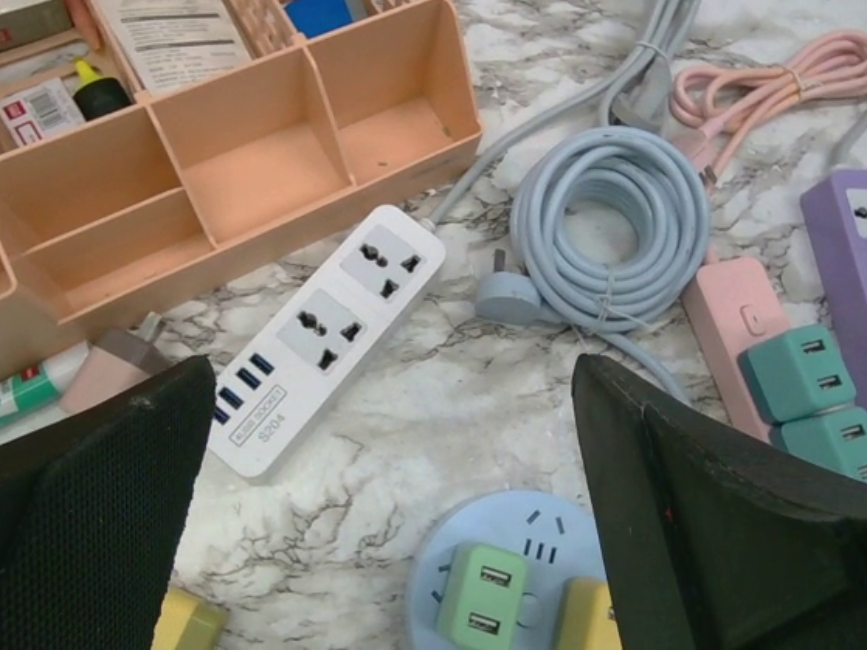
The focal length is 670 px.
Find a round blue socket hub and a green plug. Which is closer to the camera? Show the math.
Round blue socket hub: pixel (523, 522), depth ~ 32.1 cm
Green plug: pixel (486, 576), depth ~ 26.8 cm
Compare the depths: 26.8 < 32.1
Closer to the camera: green plug
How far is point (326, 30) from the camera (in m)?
0.409
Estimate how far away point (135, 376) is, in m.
0.314
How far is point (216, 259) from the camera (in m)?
0.342
